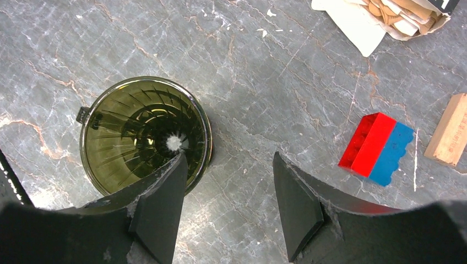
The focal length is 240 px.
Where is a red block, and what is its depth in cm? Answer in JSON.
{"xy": [376, 125], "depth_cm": 23.2}
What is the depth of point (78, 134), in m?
0.274
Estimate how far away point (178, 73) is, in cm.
27.3
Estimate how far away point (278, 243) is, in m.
0.259
